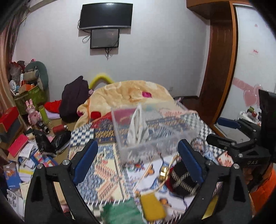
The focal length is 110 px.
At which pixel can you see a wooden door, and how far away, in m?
(219, 69), 1.548 m

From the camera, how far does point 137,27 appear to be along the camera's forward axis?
4.035 ft

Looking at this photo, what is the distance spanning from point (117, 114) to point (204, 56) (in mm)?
2500

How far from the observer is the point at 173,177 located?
0.601 feet

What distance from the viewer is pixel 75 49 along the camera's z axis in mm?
1120

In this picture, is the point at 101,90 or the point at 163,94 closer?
the point at 101,90

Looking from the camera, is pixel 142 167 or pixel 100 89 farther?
pixel 100 89

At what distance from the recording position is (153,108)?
38.3 centimetres

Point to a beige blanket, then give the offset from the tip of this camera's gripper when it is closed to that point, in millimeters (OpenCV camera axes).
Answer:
(131,93), offset (-57, -182, 725)

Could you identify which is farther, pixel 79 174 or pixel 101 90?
pixel 101 90

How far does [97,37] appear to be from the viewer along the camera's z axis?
1.095 metres

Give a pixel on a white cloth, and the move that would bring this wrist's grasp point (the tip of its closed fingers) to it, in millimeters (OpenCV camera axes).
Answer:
(137, 127), offset (-3, 11, 163)

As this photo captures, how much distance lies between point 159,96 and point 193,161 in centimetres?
86.7

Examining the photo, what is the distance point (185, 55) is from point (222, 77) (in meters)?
0.864

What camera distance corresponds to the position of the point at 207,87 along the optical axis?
199.0 centimetres

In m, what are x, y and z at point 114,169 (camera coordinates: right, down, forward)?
(-0.060, 0.148, 0.236)

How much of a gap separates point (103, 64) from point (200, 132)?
4.910 feet

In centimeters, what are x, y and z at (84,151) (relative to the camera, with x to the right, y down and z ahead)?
(-5.0, 3.7, 8.4)

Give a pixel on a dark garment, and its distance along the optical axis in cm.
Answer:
(74,100), 72.8 cm

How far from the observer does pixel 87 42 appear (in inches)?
44.67

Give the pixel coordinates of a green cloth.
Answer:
[120,213]

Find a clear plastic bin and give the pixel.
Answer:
[155, 148]

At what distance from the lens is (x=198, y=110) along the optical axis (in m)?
1.964
